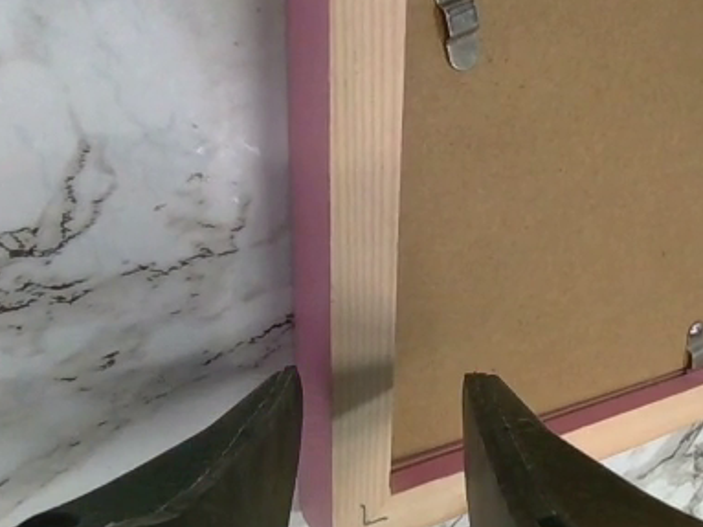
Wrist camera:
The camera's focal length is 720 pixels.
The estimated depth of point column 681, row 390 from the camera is 21cm.
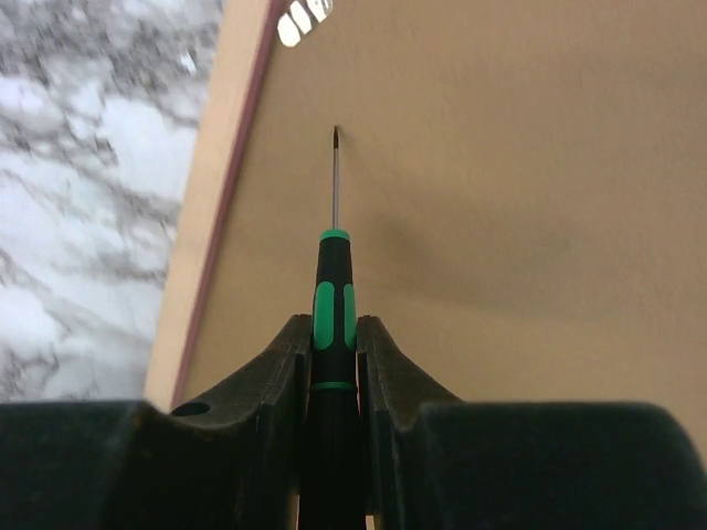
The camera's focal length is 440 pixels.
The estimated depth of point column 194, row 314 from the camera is 21cm.
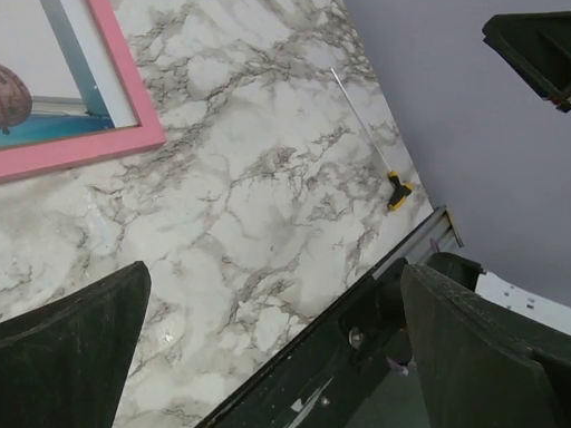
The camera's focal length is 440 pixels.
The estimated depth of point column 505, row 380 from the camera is 8cm.
